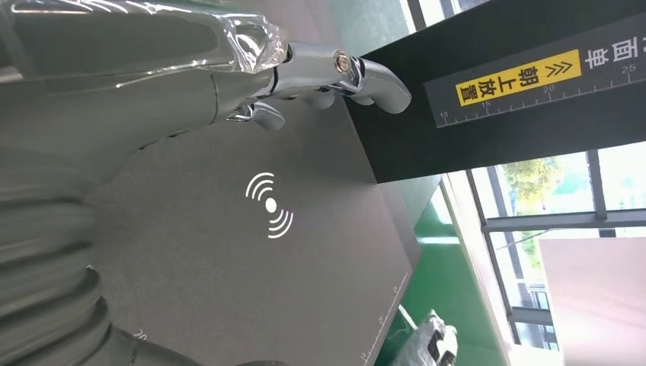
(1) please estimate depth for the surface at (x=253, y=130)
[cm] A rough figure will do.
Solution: 22 centimeters
